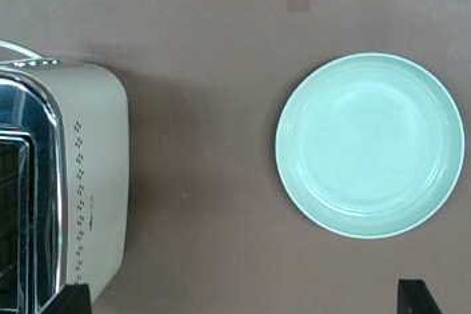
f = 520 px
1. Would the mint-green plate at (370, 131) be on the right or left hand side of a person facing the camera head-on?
left
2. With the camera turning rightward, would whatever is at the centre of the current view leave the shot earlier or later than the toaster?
later
